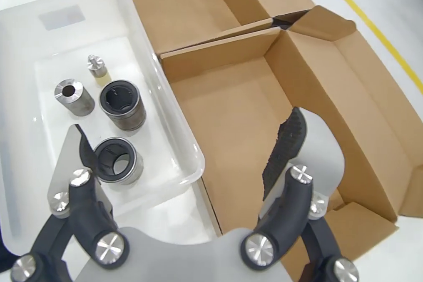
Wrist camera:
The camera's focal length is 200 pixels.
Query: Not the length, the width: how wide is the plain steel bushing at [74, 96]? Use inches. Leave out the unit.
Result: 1.4
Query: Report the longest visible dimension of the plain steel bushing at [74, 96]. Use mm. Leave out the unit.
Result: 58
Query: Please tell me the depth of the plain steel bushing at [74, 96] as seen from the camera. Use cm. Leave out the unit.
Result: 26.4
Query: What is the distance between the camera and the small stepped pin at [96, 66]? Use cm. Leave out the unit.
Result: 28.9
